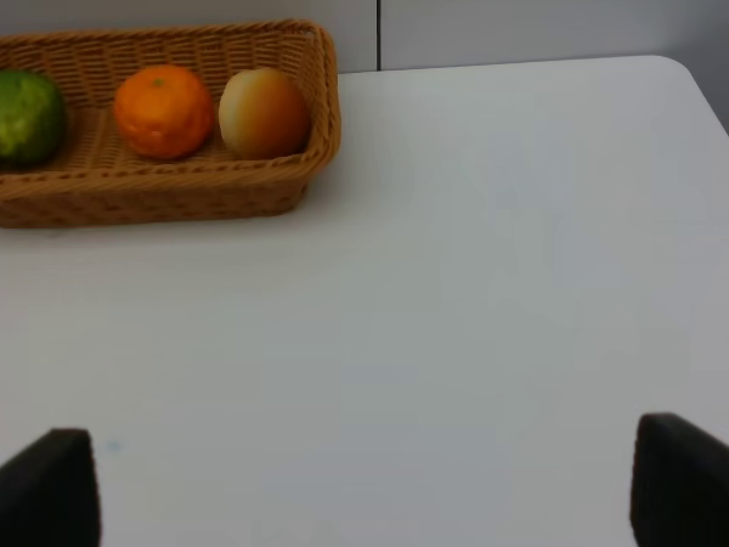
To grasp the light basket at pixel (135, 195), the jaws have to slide left.
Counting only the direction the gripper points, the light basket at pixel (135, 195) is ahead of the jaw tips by 38.6 cm.
